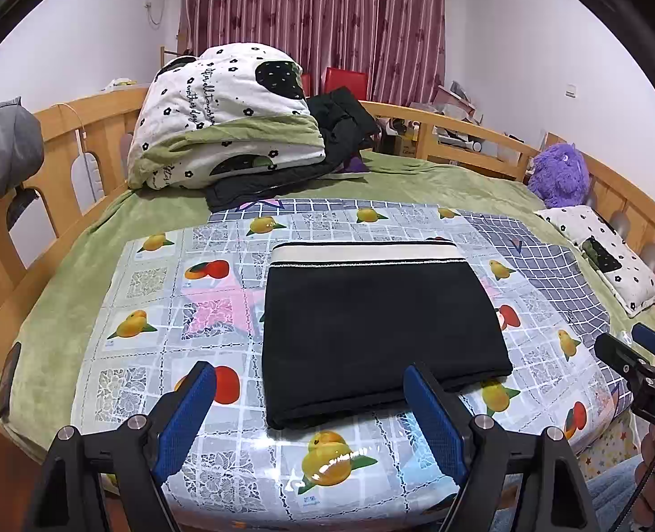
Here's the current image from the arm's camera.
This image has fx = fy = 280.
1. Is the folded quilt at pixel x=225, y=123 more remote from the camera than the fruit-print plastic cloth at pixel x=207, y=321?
Yes.
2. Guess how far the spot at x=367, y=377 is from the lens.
27.0 cm.
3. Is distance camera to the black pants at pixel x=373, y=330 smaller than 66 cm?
Yes.
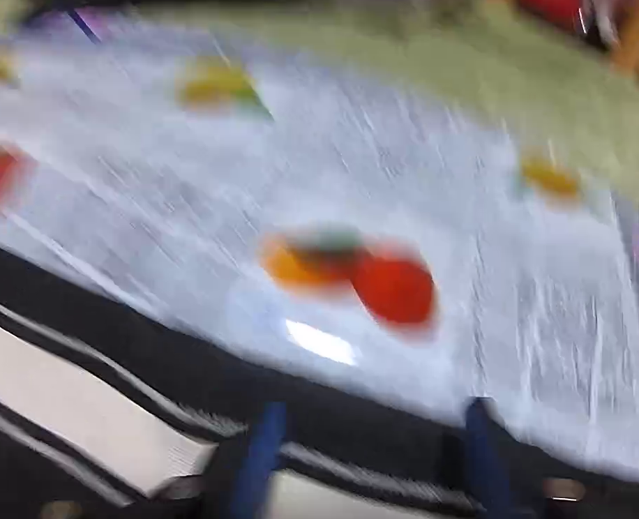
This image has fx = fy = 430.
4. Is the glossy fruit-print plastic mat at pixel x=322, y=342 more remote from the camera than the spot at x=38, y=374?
Yes.
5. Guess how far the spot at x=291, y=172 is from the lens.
23.8 cm.
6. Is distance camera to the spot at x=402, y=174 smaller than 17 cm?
No.
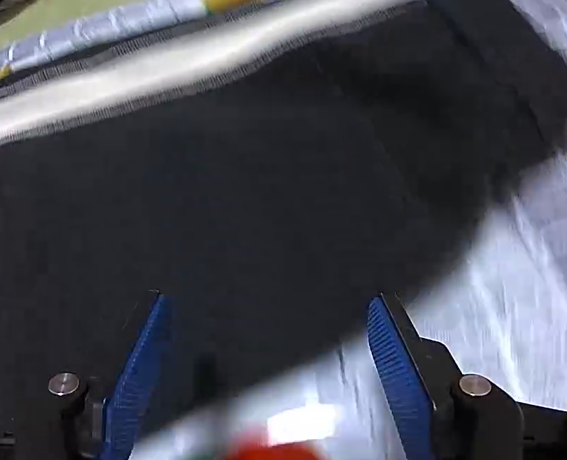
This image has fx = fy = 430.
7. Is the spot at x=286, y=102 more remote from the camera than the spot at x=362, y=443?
Yes.
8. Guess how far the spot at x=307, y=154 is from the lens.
21.6 cm.
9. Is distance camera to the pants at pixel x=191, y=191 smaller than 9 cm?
No.
